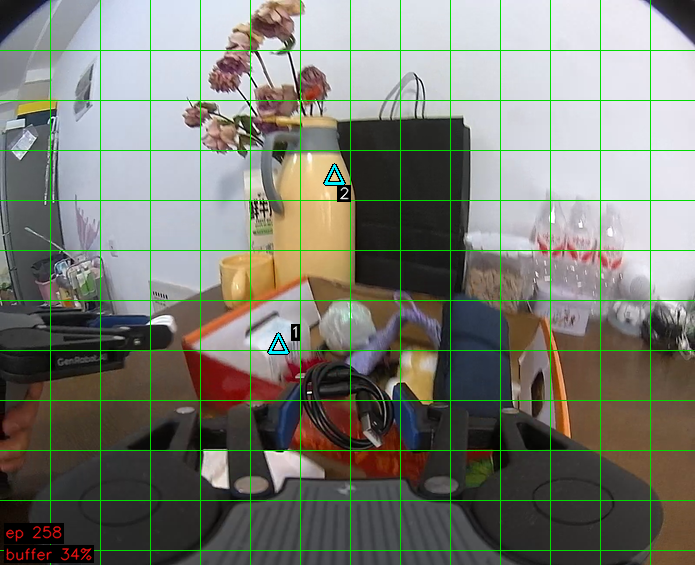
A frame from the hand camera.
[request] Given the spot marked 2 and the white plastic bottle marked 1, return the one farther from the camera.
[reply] It would be the spot marked 2.
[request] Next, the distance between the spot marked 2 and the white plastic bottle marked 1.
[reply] Best guess: 299 mm.
